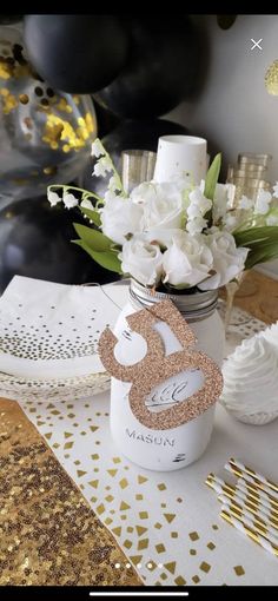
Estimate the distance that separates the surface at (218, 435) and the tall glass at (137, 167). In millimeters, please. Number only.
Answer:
429
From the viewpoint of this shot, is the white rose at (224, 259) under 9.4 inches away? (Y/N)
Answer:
N
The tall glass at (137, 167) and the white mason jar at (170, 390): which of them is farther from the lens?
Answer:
tall glass
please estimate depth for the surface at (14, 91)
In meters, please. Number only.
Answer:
0.955
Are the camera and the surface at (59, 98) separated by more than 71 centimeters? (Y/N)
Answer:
Y
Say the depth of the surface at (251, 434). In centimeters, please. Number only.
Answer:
64.3
